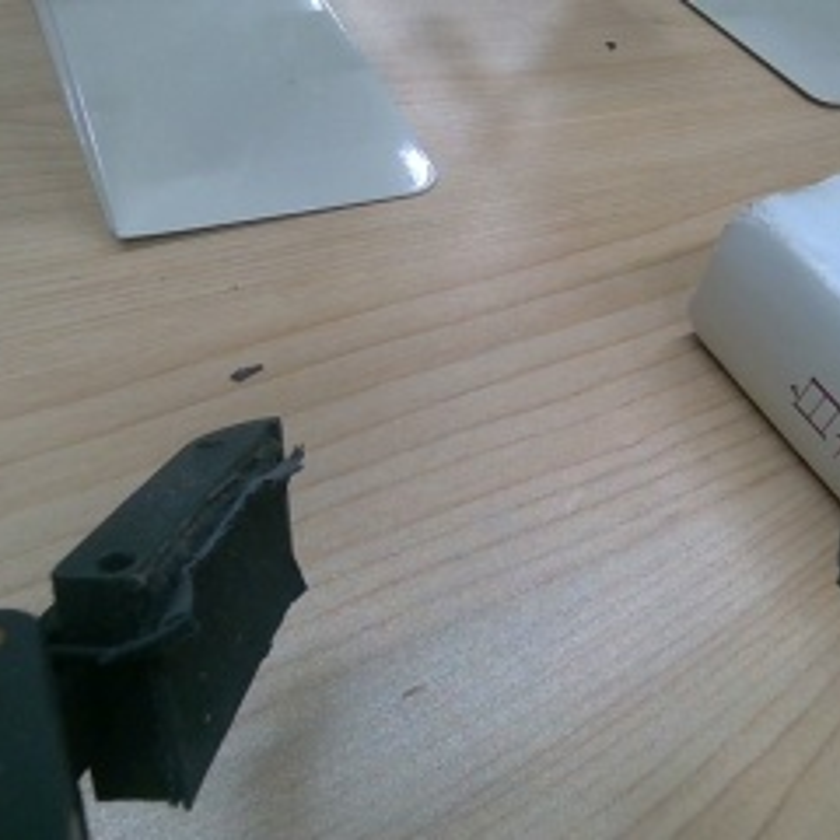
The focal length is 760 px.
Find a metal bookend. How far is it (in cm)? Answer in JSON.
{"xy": [243, 127], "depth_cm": 21.0}
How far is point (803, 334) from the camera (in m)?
0.15
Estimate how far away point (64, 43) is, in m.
0.22
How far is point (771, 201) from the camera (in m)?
0.16
